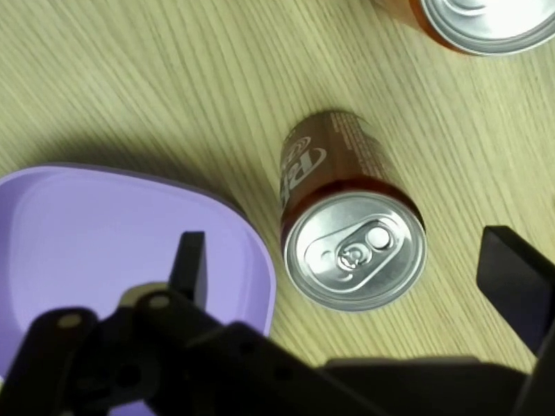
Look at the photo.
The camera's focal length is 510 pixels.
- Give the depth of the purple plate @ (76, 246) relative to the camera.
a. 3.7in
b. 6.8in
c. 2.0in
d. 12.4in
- d.
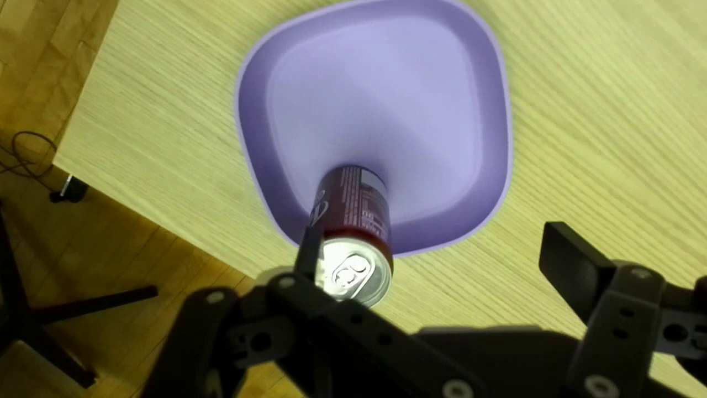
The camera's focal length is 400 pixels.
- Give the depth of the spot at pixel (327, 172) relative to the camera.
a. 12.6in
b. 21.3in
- a.
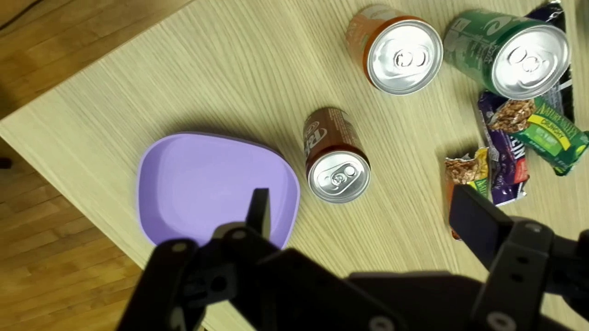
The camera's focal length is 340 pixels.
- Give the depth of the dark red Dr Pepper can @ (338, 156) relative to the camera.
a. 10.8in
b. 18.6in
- a.
